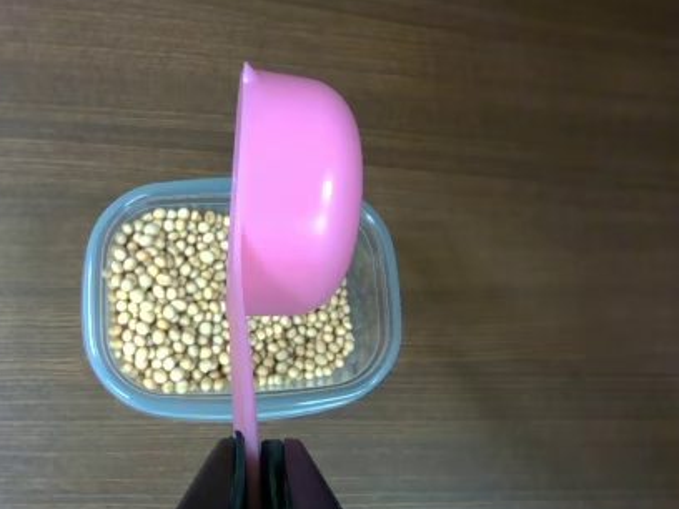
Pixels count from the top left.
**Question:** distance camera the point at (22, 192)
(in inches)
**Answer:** 12.2

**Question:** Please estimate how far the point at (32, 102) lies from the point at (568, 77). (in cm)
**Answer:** 40.5

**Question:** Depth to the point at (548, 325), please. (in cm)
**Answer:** 40.6

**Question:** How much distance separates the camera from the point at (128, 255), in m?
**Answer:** 0.255

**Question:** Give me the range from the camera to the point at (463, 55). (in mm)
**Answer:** 437

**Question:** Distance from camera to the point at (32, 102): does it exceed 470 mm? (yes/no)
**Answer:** no

